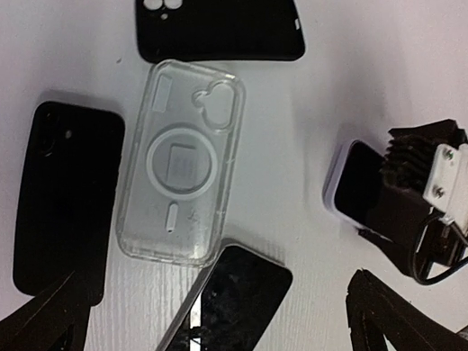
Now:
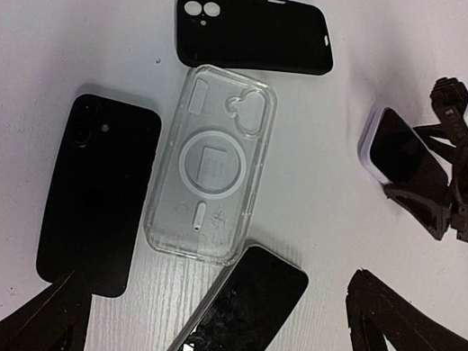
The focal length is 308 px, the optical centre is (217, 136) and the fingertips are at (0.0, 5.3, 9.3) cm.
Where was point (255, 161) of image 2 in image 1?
[227, 157]
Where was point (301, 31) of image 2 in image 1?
[269, 16]
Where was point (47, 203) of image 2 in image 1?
[17, 215]
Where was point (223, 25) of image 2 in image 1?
[186, 17]
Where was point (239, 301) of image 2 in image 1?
[221, 302]
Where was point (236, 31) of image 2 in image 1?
[199, 21]
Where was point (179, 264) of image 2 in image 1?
[155, 268]
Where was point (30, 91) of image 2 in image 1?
out of view
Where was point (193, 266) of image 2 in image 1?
[170, 270]
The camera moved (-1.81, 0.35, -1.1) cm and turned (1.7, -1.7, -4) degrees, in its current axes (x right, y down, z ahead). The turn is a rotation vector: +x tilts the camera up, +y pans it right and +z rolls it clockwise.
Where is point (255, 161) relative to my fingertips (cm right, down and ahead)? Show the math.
Match in image 1: (227, 157)
Lens distortion: small
With the camera's turn undone = (227, 157) rotated by (-1.7, 1.7, 4) degrees = (234, 167)
Parallax in x = 234 - 255 = -21 px
Pixels from centre = 234 - 217 = 17 px
Depth = (focal length * move right - pixels from centre * move ahead) / parallax = (308 * (-1.81) - 17 * (-1.1)) / (-21) = (-557.48 - (-18.7)) / (-21) = -538.78 / (-21) = 25.7 cm
Right of the camera = (x - centre x) * depth / focal length = (255 - 217) * 25.7 / 308 = 3.2 cm
Down from the camera = (y - centre y) * depth / focal length = (161 - 136) * 25.7 / 308 = 2.1 cm
Offset = (right, down, depth) - fingertips = (3.2, 2.1, 25.7) - (0.0, 5.3, 9.3) = (3.2, -3.2, 16.4) cm
Between the fingers? no
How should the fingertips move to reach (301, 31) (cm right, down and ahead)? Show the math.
Match in image 1: (269, 16)
Lens distortion: too large to triangulate
Depth by eye ≈ 28.5 cm
Right of the camera ≈ 8.4 cm
Down from the camera ≈ -10.5 cm
Offset = (right, down, depth) - fingertips = (8.4, -10.5, 28.5) - (0.0, 5.3, 9.3) = (8.4, -15.8, 19.2) cm
Between the fingers? no
